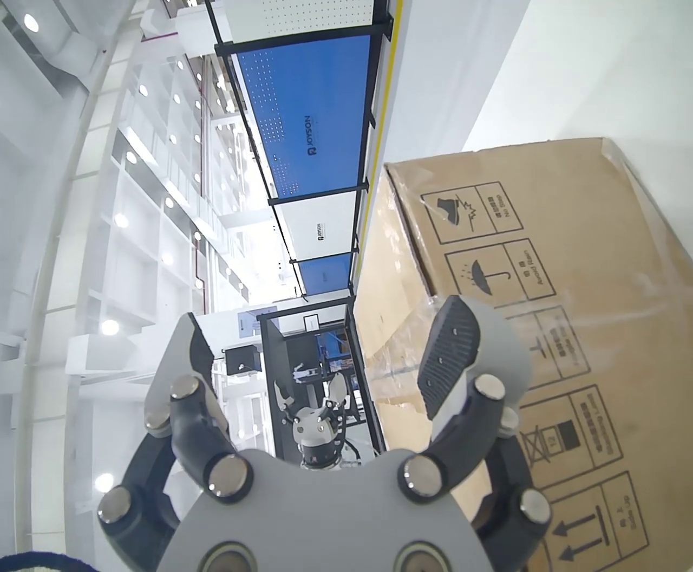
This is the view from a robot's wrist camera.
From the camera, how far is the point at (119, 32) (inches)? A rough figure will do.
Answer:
In this image, the depth of the point at (119, 32) is roughly 144 inches.
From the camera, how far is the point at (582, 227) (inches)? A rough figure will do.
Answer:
In this image, the depth of the point at (582, 227) is roughly 5 inches.
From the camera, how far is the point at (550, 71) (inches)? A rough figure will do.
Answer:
In this image, the depth of the point at (550, 71) is roughly 7 inches.
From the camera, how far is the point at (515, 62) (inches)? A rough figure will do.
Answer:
In this image, the depth of the point at (515, 62) is roughly 9 inches.
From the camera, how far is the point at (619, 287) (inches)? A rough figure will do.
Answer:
In this image, the depth of the point at (619, 287) is roughly 5 inches.
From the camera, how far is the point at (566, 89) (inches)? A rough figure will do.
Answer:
In this image, the depth of the point at (566, 89) is roughly 7 inches.
